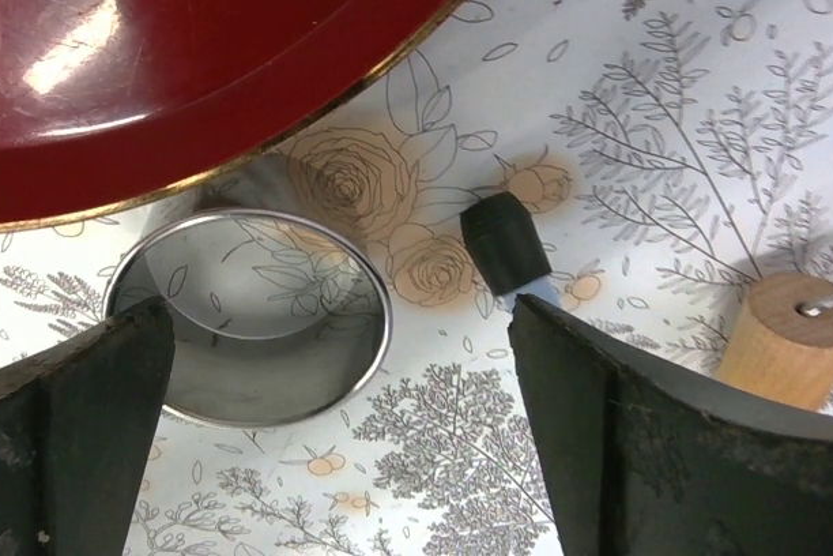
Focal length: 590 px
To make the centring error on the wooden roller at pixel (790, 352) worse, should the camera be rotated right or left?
Left
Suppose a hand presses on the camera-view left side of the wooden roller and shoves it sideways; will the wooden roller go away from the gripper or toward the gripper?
Away from the gripper
